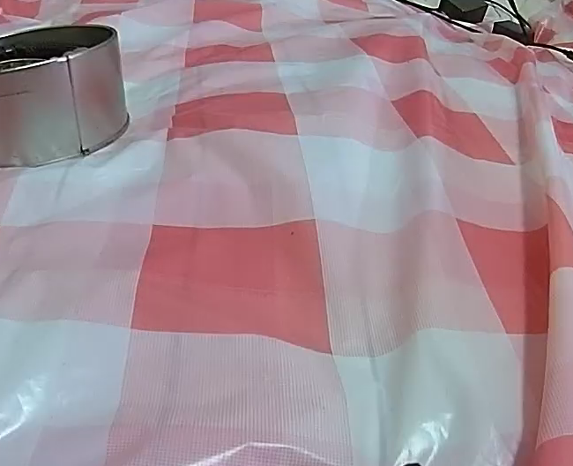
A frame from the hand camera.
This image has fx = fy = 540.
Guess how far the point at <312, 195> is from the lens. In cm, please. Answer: Roughly 20.2 cm.
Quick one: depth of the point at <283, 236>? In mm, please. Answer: Maybe 183 mm.
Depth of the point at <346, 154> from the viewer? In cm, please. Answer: The camera is 22.8 cm from the point at <346, 154>.
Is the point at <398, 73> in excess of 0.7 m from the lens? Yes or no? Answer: No
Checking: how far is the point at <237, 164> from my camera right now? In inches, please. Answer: Roughly 8.5 in from the viewpoint.
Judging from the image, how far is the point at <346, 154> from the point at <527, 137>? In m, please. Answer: approx 0.113 m
